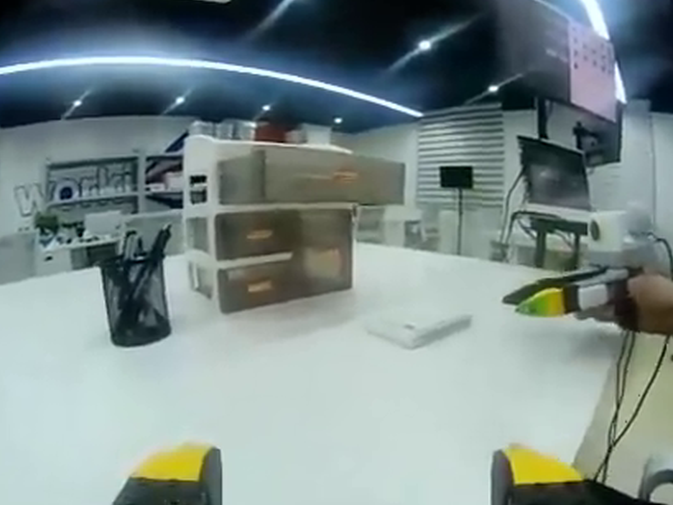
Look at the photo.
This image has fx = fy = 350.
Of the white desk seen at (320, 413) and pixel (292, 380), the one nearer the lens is the white desk seen at (320, 413).
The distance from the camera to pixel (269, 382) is 276 millimeters.
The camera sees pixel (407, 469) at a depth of 166 millimeters.
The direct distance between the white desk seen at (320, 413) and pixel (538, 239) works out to 1012 millimeters.
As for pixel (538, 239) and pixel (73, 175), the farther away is pixel (73, 175).
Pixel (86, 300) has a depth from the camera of 537 millimeters.
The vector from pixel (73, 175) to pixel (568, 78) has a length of 5461 millimeters.
